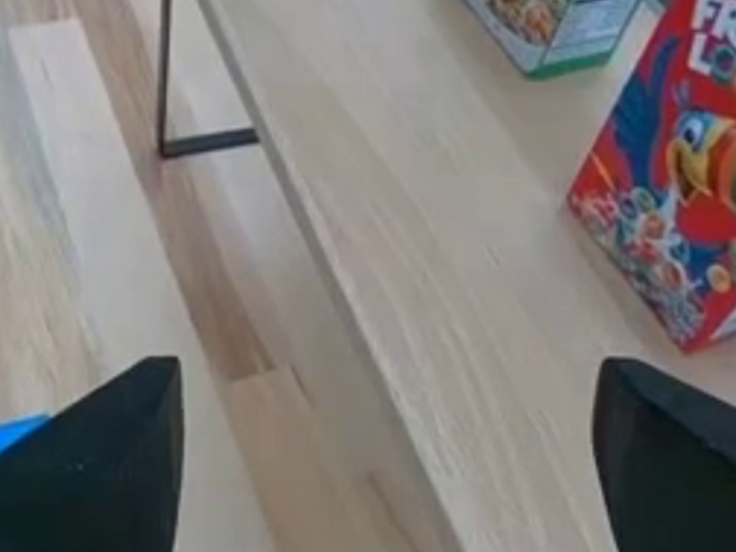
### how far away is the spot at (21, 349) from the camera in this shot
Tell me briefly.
The depth at the spot at (21, 349) is 430 mm.

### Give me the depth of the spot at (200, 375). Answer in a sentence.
From the lens, the spot at (200, 375) is about 441 mm away.

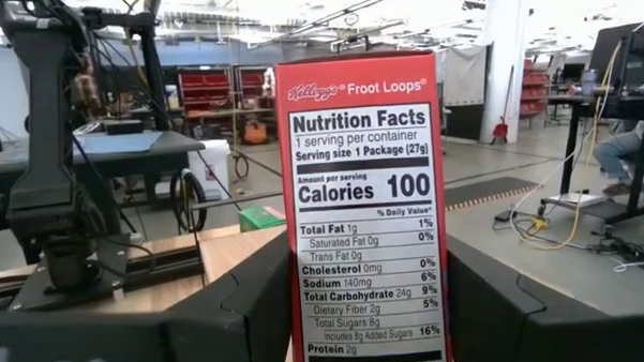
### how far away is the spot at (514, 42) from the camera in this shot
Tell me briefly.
The depth at the spot at (514, 42) is 5118 mm.

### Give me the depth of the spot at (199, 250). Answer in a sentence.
From the lens, the spot at (199, 250) is about 297 mm away.

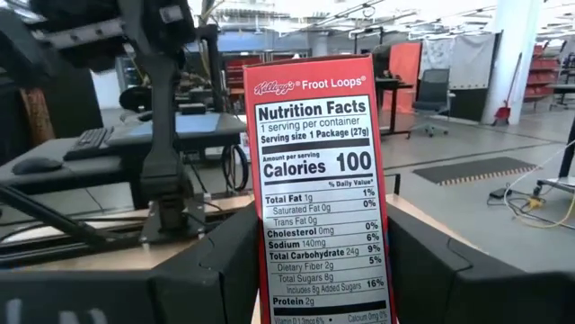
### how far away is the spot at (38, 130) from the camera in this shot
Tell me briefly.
The depth at the spot at (38, 130) is 3401 mm.

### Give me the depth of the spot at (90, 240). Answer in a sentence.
From the lens, the spot at (90, 240) is about 556 mm away.

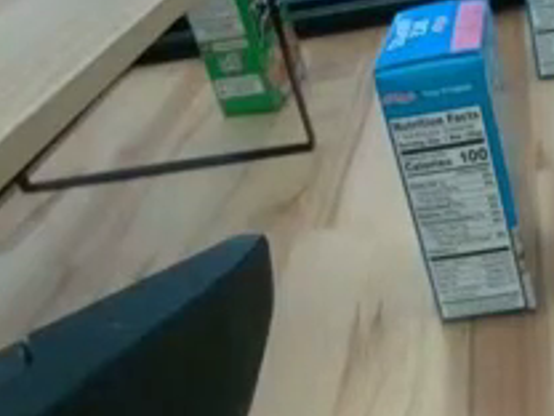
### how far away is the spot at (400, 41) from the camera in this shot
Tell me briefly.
The depth at the spot at (400, 41) is 356 mm.

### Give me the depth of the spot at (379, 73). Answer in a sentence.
From the lens, the spot at (379, 73) is about 337 mm away.

